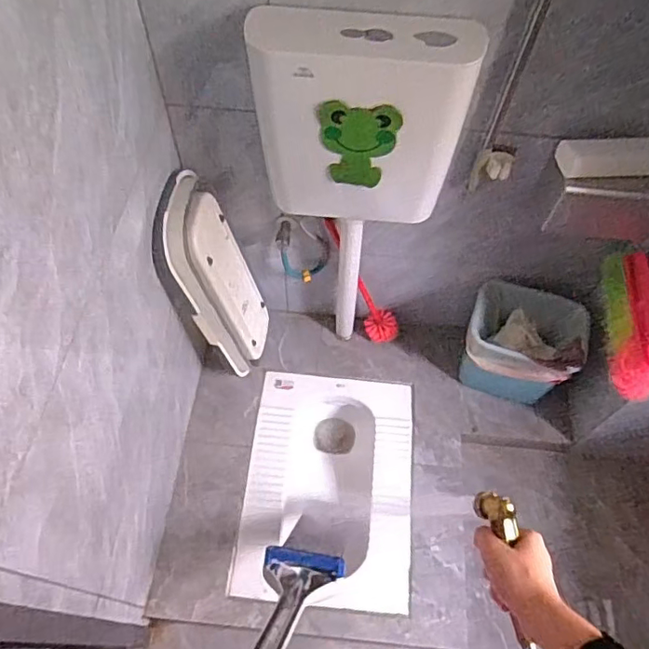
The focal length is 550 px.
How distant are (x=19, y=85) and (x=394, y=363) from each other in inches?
45.26

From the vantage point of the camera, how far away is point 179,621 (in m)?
1.23

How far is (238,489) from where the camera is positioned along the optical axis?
4.471 feet

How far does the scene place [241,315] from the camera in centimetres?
133.0

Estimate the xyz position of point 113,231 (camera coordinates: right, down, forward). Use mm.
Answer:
(-333, -147, 867)

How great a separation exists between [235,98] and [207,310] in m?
0.44

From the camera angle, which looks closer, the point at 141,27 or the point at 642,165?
the point at 141,27

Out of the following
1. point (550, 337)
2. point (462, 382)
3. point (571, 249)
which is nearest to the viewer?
point (571, 249)

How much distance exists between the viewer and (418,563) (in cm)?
127.7

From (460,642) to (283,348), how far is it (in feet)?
2.70

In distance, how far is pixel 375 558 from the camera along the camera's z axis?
4.222 ft

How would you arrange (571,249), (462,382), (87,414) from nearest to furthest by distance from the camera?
(87,414) → (571,249) → (462,382)

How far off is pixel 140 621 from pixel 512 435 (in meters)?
1.00

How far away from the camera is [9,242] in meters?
0.61

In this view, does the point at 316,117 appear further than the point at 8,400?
Yes

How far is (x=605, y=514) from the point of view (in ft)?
4.60

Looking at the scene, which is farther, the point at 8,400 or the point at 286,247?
the point at 286,247

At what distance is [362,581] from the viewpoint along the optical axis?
1263mm

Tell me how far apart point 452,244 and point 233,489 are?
0.81m

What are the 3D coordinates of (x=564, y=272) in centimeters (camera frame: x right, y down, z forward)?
(55.8, -12.1, 126.2)

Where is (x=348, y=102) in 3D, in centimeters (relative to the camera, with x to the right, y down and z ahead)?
(3.8, -34.5, 84.6)

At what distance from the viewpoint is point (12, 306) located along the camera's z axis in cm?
62.3

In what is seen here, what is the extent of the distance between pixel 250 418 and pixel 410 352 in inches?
18.77
